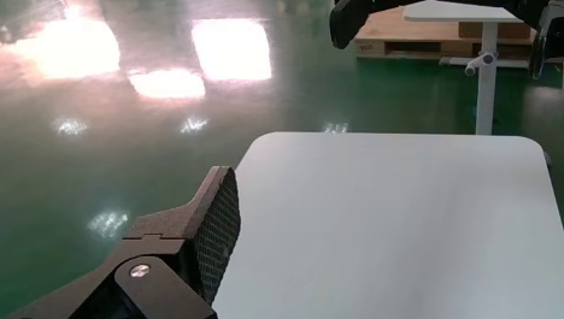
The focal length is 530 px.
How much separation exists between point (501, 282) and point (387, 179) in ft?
0.835

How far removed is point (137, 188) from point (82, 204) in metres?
0.193

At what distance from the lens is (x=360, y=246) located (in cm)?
70.0

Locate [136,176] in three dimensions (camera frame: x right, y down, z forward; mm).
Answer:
(-546, 64, 2122)

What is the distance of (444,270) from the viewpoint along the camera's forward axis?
0.648 metres

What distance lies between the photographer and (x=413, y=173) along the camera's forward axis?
0.821 m

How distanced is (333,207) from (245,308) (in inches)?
8.16

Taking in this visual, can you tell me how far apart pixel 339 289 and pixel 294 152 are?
321mm

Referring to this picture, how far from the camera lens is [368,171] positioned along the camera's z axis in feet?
2.764

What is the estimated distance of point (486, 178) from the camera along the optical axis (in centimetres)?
79.6

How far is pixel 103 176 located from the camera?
7.038 feet

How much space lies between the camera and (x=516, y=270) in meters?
0.632

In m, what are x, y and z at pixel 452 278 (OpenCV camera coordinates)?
(0.213, 0.149, 0.633)

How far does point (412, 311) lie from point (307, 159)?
355 mm

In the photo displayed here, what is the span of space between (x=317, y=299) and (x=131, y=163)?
1.692m

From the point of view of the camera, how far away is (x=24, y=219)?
6.483 ft

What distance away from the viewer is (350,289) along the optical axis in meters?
0.639

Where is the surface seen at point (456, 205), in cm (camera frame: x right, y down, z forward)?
(25.7, 6.8, 74.7)
